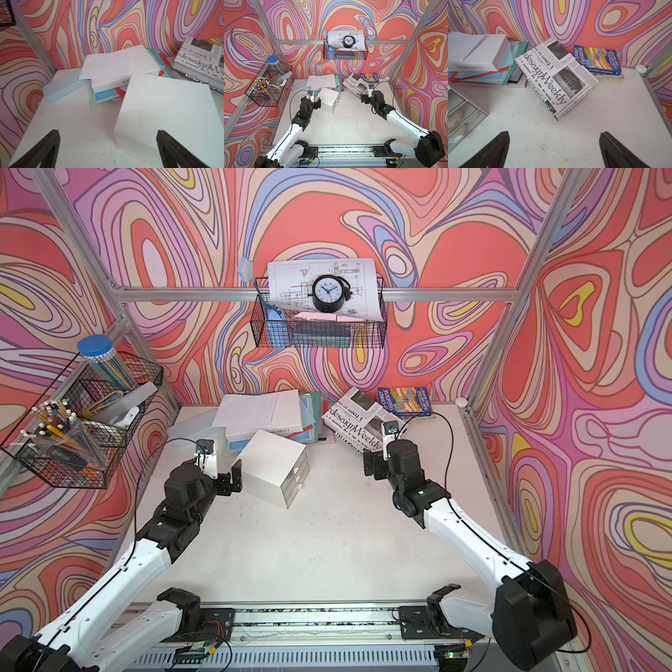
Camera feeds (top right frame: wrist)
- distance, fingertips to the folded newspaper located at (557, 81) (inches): 9
